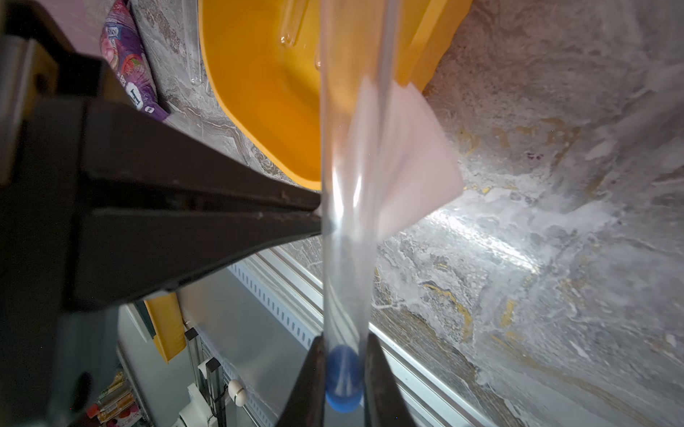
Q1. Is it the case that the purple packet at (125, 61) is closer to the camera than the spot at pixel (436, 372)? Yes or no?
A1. no

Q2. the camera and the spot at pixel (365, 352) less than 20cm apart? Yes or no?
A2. yes

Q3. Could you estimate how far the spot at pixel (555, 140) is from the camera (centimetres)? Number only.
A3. 12.9

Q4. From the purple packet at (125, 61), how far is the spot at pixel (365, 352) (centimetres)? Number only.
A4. 52.0

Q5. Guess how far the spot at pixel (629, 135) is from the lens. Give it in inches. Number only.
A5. 4.4

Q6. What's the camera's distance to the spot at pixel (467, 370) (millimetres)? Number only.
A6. 204

